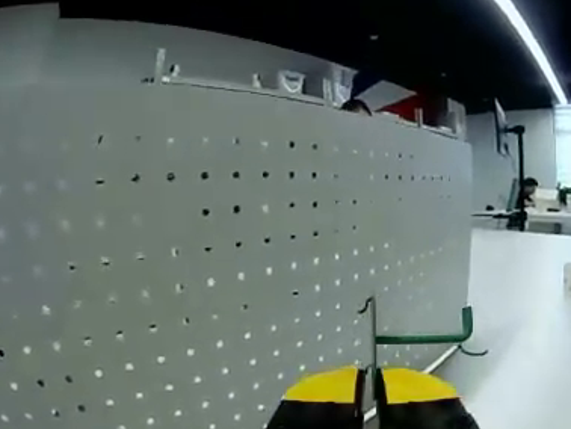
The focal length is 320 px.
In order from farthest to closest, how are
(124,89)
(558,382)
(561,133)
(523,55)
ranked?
(561,133), (523,55), (558,382), (124,89)

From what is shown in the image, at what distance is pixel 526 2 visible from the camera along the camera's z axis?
1902 millimetres

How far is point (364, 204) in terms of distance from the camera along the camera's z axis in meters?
0.323

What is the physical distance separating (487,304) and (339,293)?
57.3 cm

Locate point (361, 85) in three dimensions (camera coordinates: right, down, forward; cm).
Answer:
(91.6, -166.9, 379.4)

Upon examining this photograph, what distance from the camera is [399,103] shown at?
4.162 meters

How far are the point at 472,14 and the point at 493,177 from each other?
120.58 inches

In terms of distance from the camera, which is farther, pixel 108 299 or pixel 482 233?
pixel 482 233

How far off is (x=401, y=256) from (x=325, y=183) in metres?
0.148

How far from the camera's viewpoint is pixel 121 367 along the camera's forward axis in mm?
192

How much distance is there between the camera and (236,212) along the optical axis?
246 millimetres

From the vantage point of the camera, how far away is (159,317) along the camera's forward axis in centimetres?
21.1

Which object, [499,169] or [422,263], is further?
[499,169]

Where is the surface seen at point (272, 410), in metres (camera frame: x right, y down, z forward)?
(-0.022, 0.185, 0.267)

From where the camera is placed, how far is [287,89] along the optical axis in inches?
103.41

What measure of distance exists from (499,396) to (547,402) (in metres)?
0.076

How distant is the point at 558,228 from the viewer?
322.3cm

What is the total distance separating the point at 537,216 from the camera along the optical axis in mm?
2620

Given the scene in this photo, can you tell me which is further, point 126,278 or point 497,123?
point 497,123

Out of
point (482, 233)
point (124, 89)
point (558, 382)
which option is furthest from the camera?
point (482, 233)

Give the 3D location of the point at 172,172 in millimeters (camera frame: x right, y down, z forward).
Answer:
(-80, -28, 214)

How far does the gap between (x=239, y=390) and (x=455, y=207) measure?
399mm

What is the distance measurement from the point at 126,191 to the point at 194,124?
6.7cm
